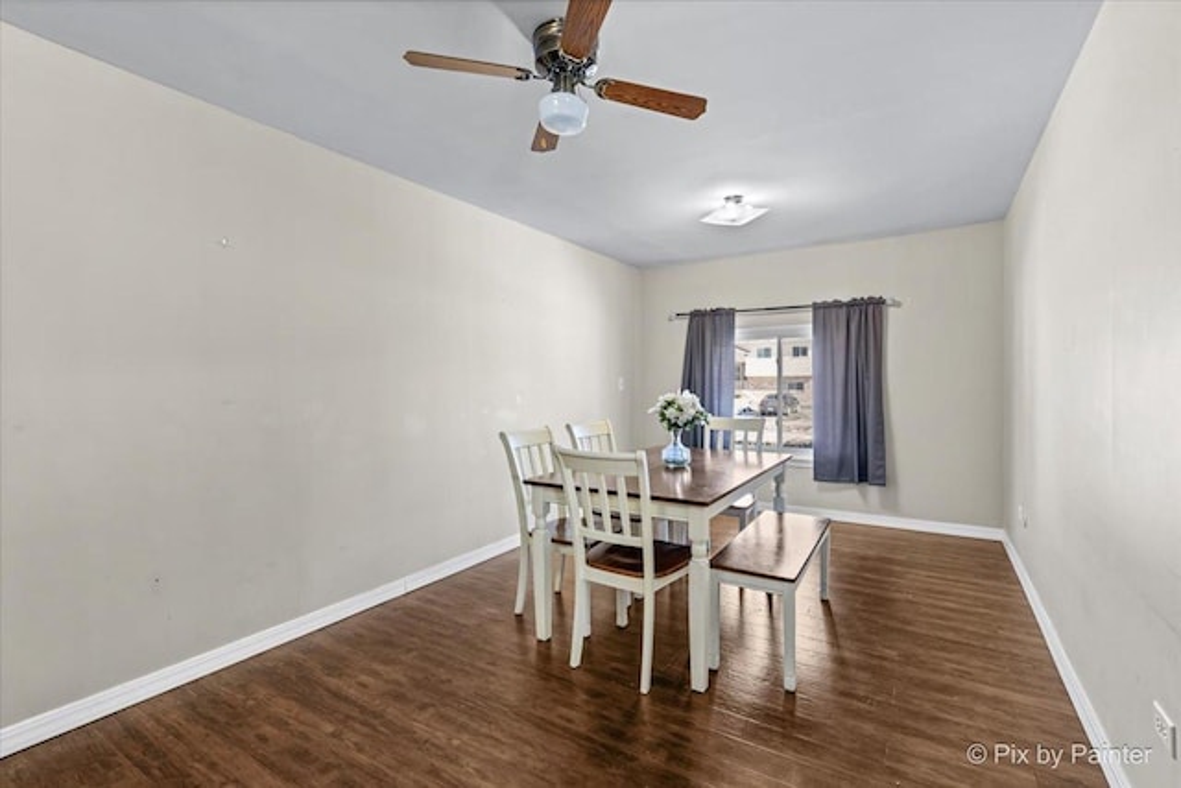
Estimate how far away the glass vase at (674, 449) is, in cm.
326.4
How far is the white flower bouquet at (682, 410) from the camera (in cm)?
320.1
